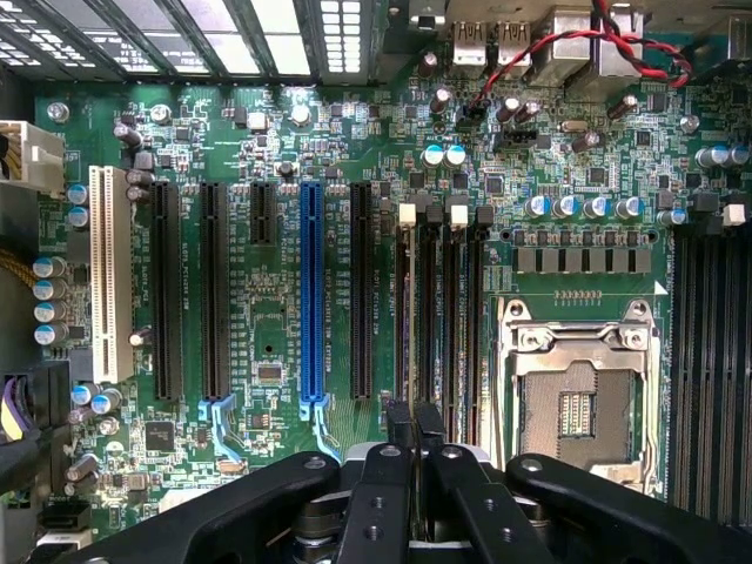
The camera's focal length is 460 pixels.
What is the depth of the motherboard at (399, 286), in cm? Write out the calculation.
Physical size ≈ 26.9 cm
Endpoints: (42, 312), (672, 267)
Apparent size = √((672 − 42)² + (312 − 267)²) = 632 px
Depth = focal length × physical size / apparent size = 460 × 26.9 / 632 = 19.6 cm
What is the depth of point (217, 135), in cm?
19.4
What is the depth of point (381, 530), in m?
0.076
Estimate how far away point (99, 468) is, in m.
0.198
